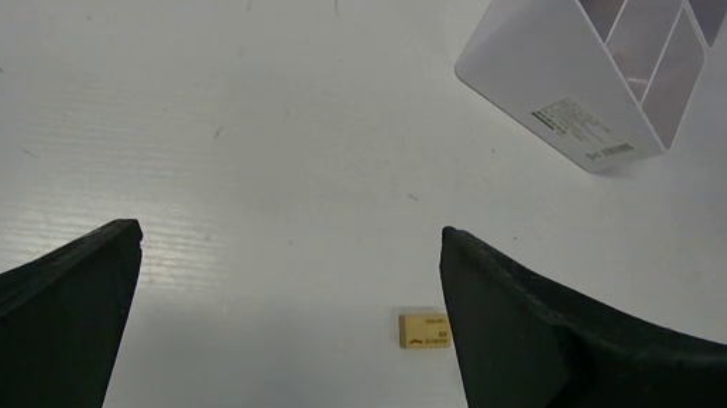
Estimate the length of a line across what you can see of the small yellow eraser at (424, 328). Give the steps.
Real size: about 2.3 cm
Opposite edges: (424, 312), (424, 348)
Apparent size = 348 - 312 = 36 px
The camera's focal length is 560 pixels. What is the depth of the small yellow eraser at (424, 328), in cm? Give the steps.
Distance = focal length * real size / apparent size = 560 * 2.3 / 36 = 35.8 cm
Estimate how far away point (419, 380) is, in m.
0.37
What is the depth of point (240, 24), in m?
0.39
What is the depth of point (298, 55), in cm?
39.5
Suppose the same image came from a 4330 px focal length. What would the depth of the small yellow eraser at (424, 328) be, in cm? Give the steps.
Distance = focal length * real size / apparent size = 4330 * 2.3 / 36 = 276.6 cm
